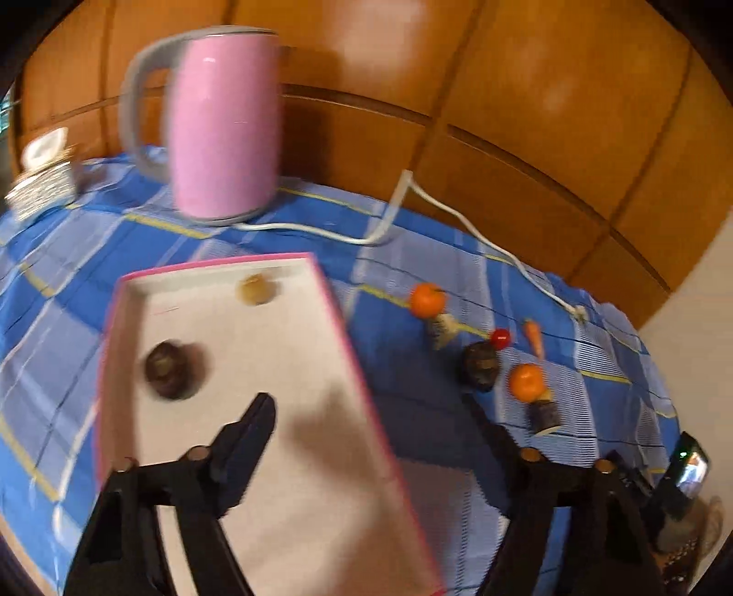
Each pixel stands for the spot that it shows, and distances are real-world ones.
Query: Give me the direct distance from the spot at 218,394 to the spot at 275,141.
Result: 28 centimetres
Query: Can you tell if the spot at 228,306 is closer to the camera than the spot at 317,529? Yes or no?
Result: no
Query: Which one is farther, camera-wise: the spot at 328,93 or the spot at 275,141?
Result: the spot at 328,93
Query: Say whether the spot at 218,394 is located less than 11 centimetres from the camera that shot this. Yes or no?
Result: no
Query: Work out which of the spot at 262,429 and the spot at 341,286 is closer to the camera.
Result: the spot at 262,429
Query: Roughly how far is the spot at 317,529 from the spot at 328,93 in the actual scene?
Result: 52 centimetres
